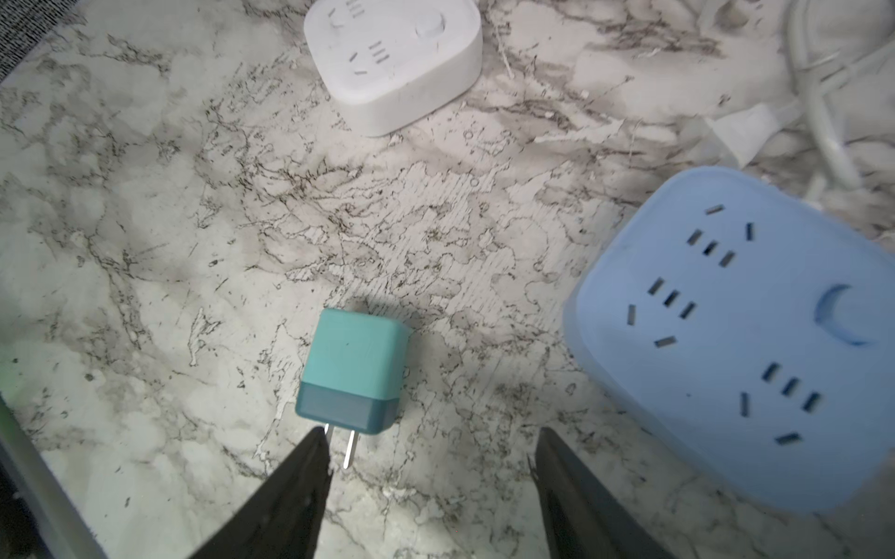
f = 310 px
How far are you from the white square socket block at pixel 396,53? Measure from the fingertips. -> 0.190 meters.
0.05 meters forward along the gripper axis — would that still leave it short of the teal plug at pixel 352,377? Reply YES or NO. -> NO
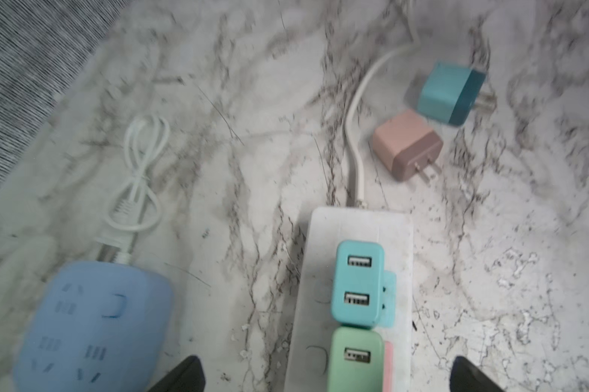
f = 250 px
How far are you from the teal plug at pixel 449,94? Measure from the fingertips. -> 0.223 meters.
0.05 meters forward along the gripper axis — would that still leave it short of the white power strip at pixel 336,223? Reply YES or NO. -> YES
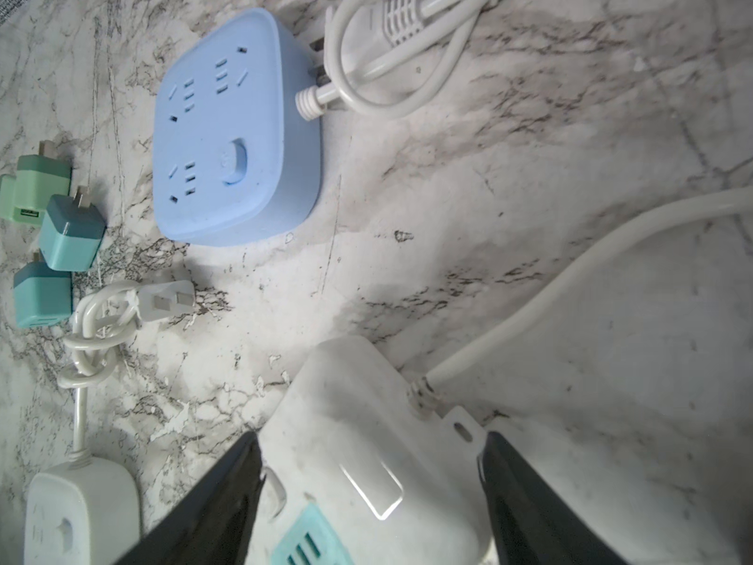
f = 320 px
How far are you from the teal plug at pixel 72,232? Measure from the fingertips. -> 0.287 meters.
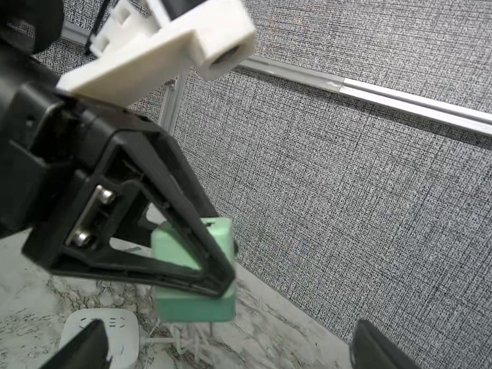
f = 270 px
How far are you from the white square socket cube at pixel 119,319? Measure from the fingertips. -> 0.391 meters.
